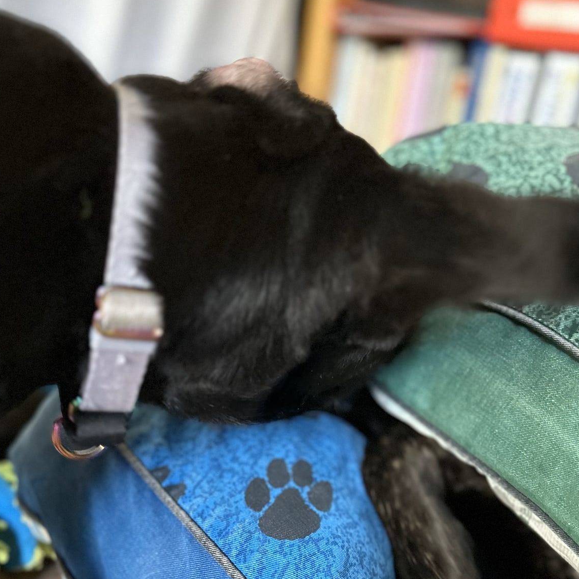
The physical width of the metal collar slider at x=128, y=313 comes out to 32 millimeters.
